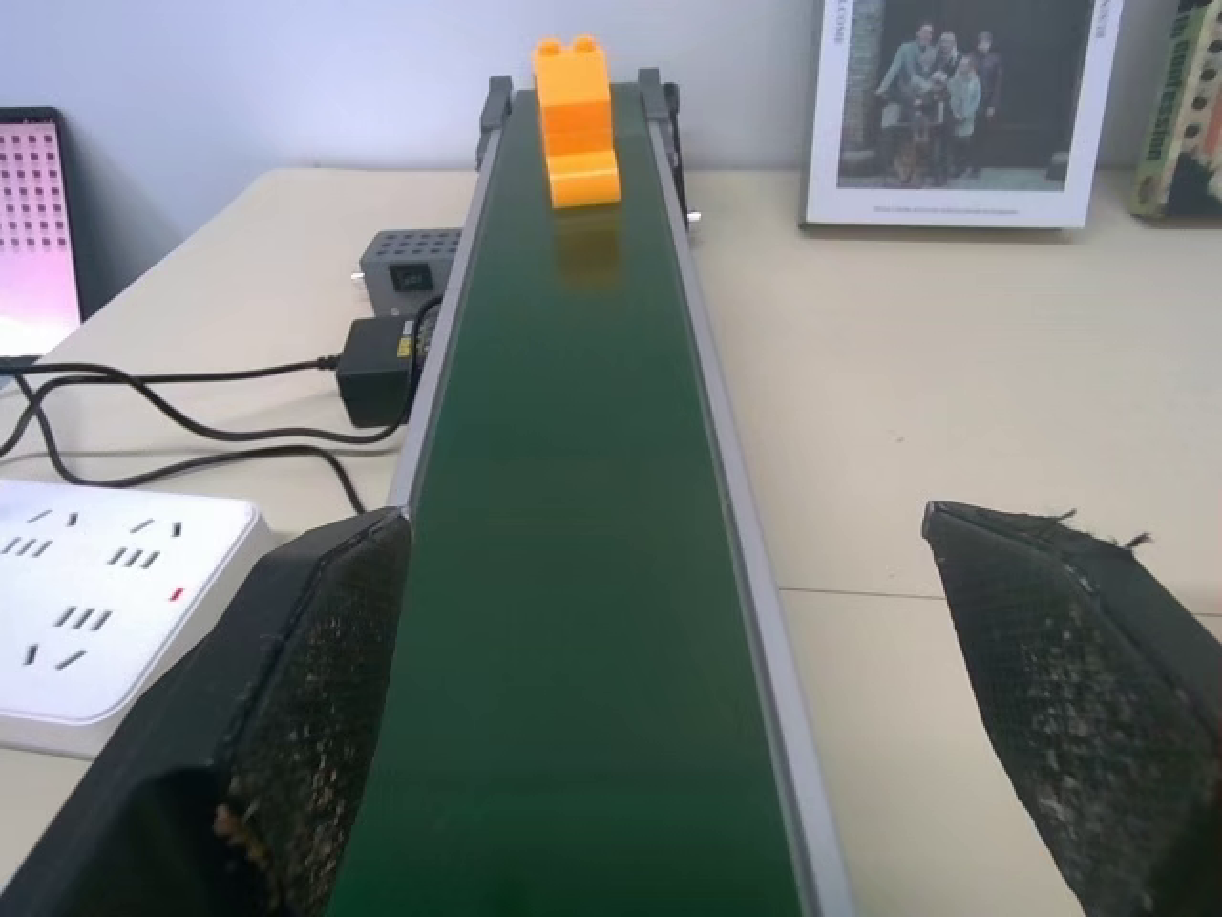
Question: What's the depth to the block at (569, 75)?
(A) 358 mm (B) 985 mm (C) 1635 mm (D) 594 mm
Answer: (A)

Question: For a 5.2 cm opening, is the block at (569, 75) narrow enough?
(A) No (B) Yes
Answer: (B)

